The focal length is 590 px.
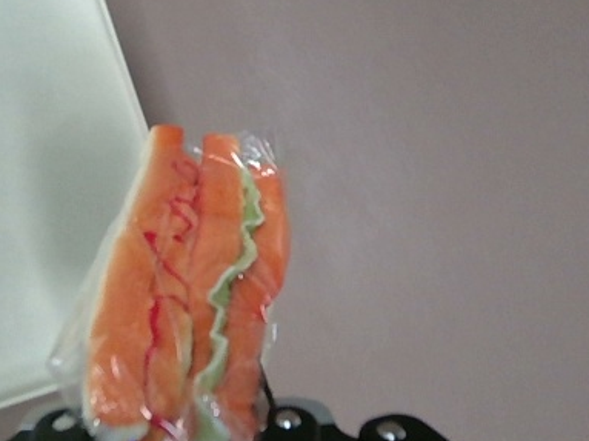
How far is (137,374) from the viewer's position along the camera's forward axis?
0.389 feet

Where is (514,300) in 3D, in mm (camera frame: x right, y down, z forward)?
(156, 56, 453)

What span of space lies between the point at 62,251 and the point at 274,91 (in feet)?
0.593

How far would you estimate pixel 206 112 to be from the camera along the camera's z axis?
15.43 inches

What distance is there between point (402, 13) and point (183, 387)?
34.4cm

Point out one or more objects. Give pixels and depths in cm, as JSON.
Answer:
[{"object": "sandwich", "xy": [193, 295], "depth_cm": 13.1}]

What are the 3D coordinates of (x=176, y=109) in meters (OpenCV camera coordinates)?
(-0.080, -0.074, 0.388)

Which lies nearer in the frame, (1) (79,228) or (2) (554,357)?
(1) (79,228)

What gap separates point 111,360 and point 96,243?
0.293 m

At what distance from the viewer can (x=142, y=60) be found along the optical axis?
14.89 inches

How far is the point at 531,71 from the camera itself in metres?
0.423

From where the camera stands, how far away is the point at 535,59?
1.386ft

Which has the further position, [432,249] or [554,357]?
[554,357]

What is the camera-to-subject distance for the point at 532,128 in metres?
0.431

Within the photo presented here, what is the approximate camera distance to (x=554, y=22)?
420mm

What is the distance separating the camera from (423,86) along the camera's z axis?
0.413 m

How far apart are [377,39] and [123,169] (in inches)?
7.61

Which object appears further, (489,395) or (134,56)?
(489,395)
